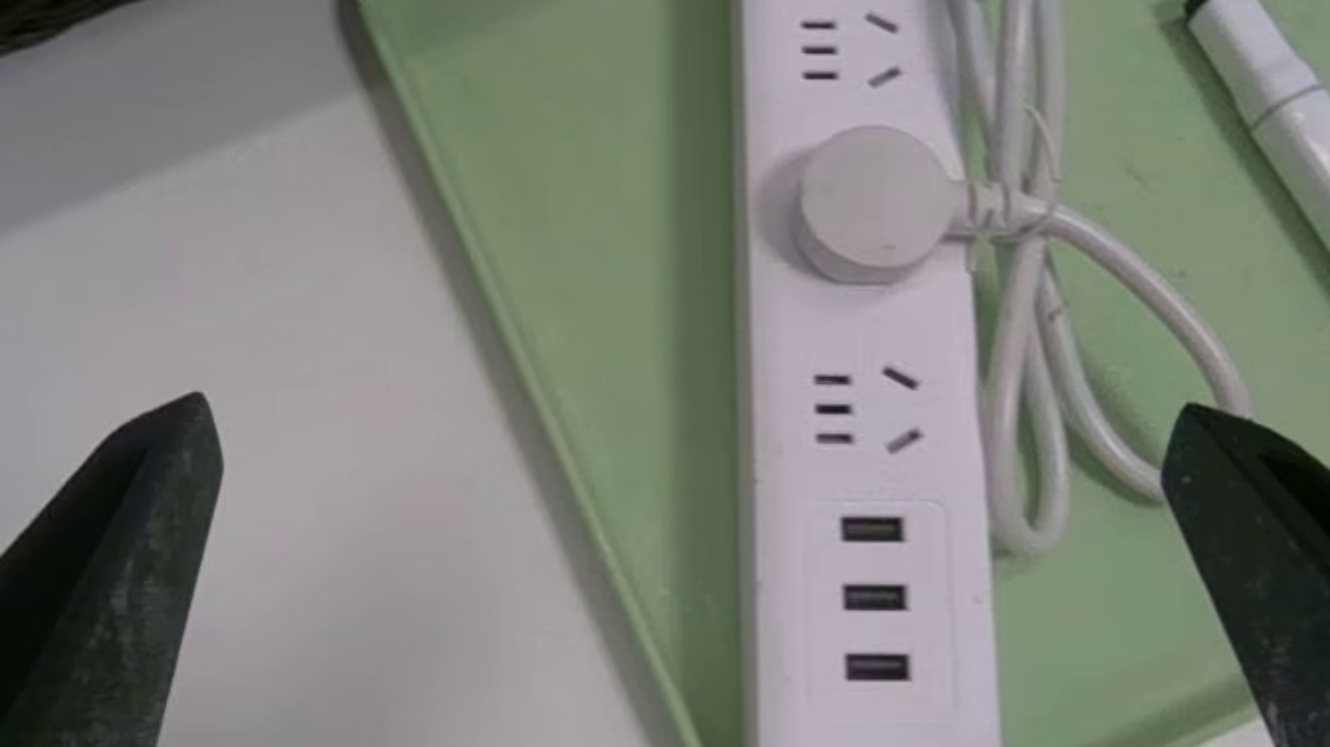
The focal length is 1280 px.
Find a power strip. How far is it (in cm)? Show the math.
Location: (873, 674)
Opposite edges: (744, 312), (972, 302)
Span in pixels = √((972 − 744)² + (312 − 302)²) = 228 px
Real span ≈ 4.8 cm
Distance = focal length × real span ÷ span in pixels = 1280 × 4.8 ÷ 228 = 26.9 cm
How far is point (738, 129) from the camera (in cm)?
29.8
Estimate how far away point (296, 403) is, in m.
0.304
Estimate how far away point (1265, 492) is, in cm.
10.7
